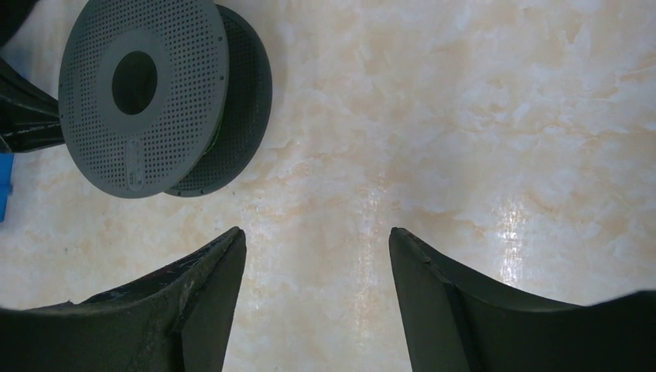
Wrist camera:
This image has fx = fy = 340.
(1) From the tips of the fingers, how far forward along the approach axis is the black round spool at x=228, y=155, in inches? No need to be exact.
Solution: 6 inches
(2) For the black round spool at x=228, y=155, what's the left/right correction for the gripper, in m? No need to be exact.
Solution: left by 0.09 meters
